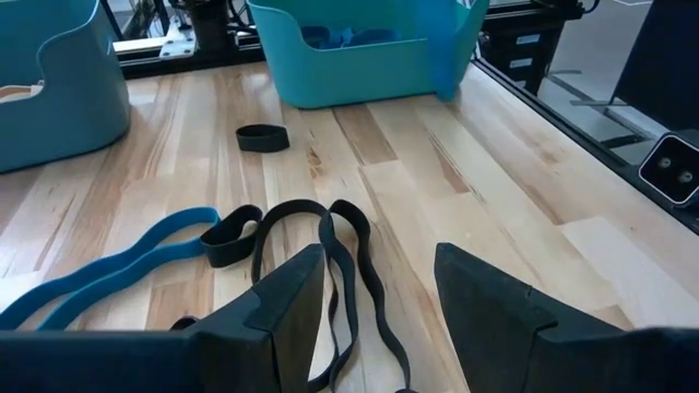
Q: How far would the fingers have to move in a straight line to touch the blue strip at 120,268, in metres?
A: 0.237
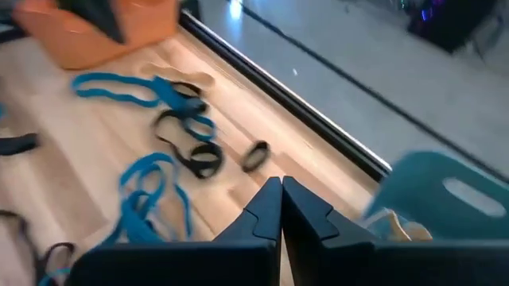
Q: How far would the fingers have to move in a straight line to touch the teal basket at 445,191, in metres?
A: 0.286
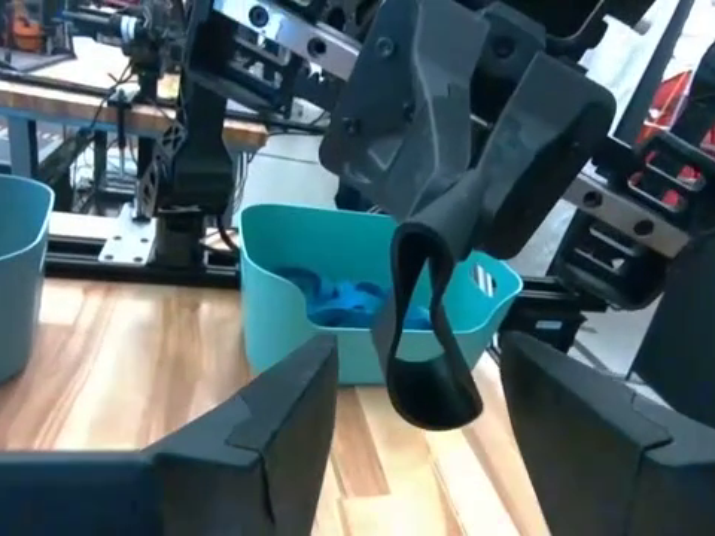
Q: How far would the fingers have to move in a straight line to touch the light blue basket at 274,283, in metres?
A: 0.300
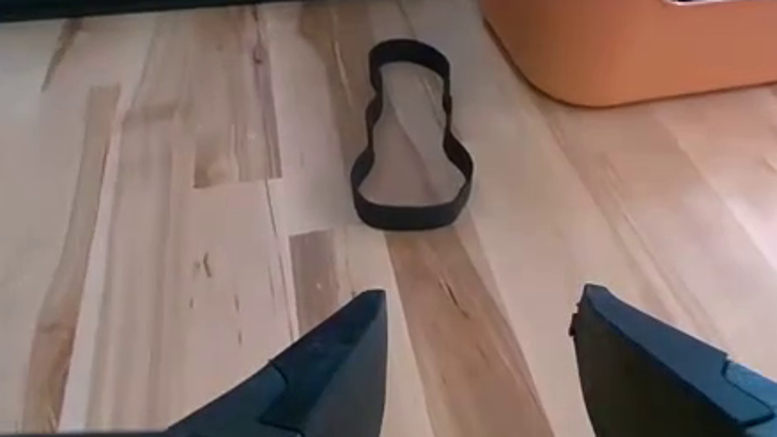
Q: How far would the fingers have to move in a straight line to touch the orange basket at 662,41, in metres?
A: 0.251
